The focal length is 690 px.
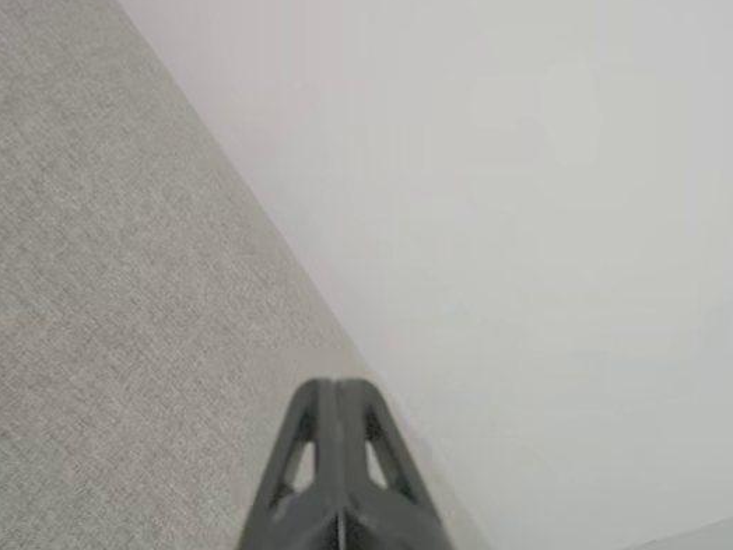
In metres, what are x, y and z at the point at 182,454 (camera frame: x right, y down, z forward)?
(-0.068, 0.066, 0.254)

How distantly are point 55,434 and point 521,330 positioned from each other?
0.564 meters

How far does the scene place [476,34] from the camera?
22.55 inches

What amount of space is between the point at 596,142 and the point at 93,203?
1.508 feet

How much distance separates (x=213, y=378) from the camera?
0.966ft

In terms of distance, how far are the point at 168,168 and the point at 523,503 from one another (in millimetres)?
659

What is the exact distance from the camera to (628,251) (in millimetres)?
657

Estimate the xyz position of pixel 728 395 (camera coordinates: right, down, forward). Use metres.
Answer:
(0.373, 0.124, 0.731)

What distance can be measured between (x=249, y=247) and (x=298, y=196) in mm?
268

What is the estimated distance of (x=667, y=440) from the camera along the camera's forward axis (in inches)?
30.44

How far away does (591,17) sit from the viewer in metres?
0.557

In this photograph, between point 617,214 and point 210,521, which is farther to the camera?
point 617,214

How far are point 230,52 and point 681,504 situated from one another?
27.80 inches

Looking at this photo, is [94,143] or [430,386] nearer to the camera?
[94,143]

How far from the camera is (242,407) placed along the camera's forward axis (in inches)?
11.97

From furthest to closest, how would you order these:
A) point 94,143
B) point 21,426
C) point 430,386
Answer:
point 430,386
point 94,143
point 21,426

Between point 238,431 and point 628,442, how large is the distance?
1.992ft

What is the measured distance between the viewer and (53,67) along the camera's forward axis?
301mm

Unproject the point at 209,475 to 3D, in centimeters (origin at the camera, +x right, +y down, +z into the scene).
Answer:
(-6.0, 7.6, 26.2)

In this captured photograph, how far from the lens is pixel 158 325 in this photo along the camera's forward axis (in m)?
0.277

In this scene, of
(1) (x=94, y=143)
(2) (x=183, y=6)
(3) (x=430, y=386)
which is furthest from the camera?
(3) (x=430, y=386)

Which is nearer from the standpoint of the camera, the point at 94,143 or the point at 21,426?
the point at 21,426

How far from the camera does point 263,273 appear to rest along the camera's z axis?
396mm
